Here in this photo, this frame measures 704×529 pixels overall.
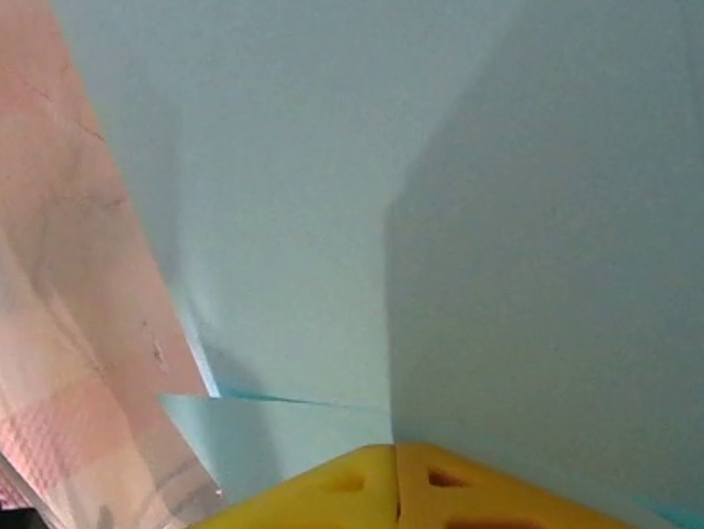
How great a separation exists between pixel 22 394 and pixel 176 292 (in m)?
0.24

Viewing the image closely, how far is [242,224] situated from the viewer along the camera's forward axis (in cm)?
10.2

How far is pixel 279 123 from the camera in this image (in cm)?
8.5

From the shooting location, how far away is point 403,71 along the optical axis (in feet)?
0.21

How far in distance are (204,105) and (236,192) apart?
1.3 cm

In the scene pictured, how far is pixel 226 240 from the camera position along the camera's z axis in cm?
10.8

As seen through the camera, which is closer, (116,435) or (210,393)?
(210,393)

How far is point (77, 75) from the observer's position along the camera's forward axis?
0.13 metres

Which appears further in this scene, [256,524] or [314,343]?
[314,343]

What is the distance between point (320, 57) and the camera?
74 mm

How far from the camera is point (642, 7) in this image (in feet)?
0.15

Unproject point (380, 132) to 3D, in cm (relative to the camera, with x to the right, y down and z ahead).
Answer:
(0.3, -1.4, 7.1)

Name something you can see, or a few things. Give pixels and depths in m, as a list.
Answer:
- paper (415, 59): 0.064 m

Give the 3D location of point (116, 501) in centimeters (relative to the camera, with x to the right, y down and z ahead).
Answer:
(-8.6, 8.7, 26.5)

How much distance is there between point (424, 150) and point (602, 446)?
3.3 centimetres

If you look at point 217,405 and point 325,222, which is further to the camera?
point 217,405

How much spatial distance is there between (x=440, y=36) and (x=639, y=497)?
4.7 centimetres

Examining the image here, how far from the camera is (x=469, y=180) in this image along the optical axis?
0.07 meters
